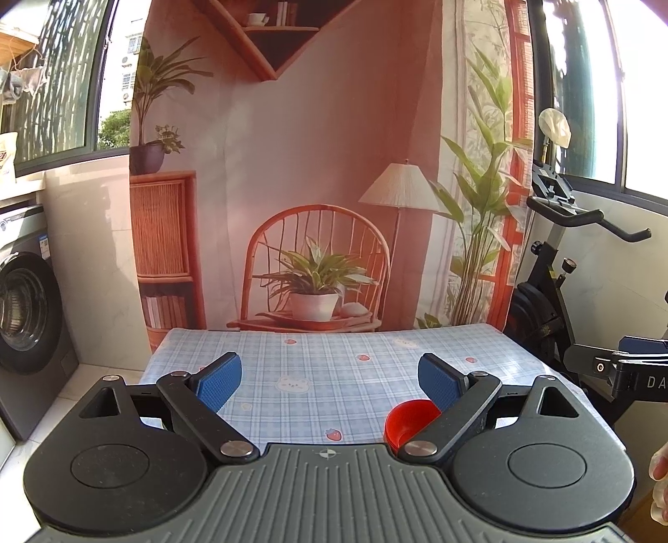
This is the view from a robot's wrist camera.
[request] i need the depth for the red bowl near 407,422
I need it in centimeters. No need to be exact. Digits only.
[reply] 46
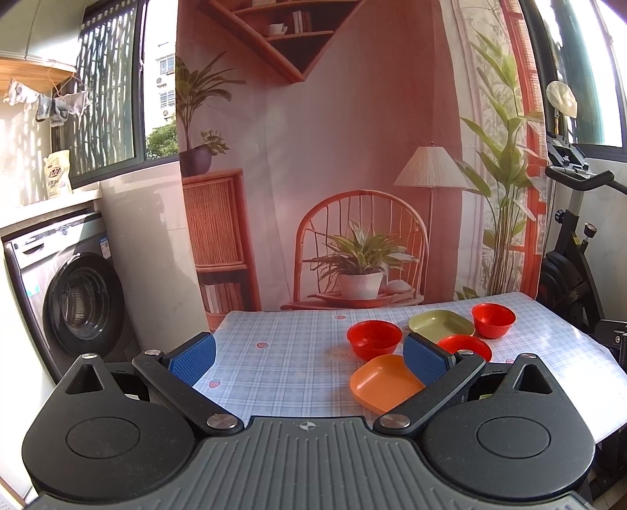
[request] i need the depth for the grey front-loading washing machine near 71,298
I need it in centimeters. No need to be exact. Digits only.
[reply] 113
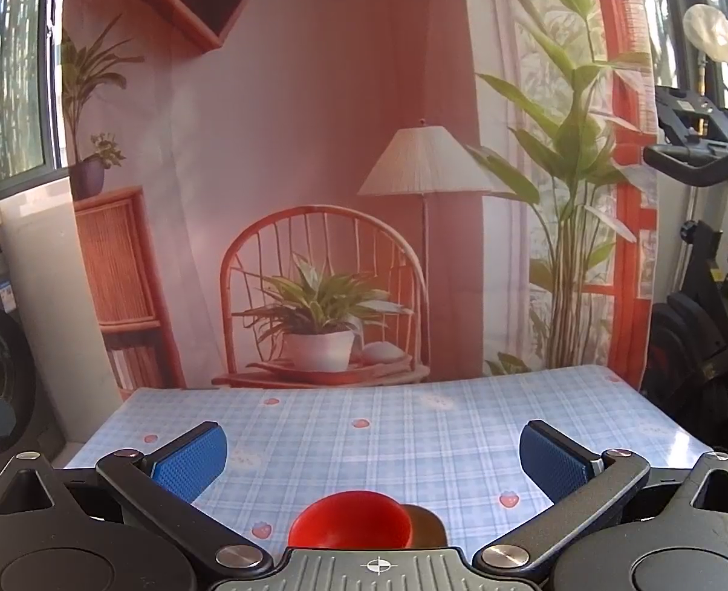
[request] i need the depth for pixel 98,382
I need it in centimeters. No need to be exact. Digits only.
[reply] 146
